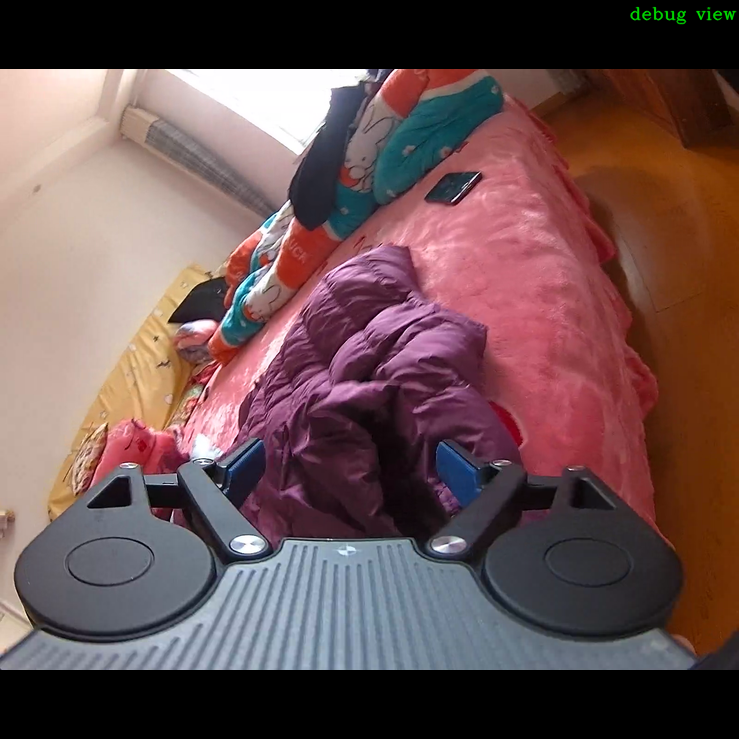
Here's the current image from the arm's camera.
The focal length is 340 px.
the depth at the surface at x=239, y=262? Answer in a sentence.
The range from the camera to the surface at x=239, y=262 is 4.2 ft.
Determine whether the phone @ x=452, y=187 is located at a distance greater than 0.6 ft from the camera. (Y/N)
Y.
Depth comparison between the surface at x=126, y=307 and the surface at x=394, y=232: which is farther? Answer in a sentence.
Of the surface at x=126, y=307 and the surface at x=394, y=232, the one farther from the camera is the surface at x=126, y=307.
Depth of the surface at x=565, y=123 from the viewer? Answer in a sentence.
The estimated depth of the surface at x=565, y=123 from the camera is 4.0 ft.
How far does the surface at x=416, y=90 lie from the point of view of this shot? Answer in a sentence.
Along the camera's viewing axis, the surface at x=416, y=90 is 1.6 ft out.
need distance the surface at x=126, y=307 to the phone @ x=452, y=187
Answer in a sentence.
The Euclidean distance from the surface at x=126, y=307 to the phone @ x=452, y=187 measures 6.8 ft.
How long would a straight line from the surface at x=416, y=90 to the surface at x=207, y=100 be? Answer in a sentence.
In the real scene, the surface at x=416, y=90 and the surface at x=207, y=100 are separated by 6.9 ft, point to point.
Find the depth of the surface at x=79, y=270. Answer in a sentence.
Relative to the camera, the surface at x=79, y=270 sits at a depth of 5.1 ft.
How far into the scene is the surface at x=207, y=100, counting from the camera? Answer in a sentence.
In this image, the depth of the surface at x=207, y=100 is roughly 5.3 ft.
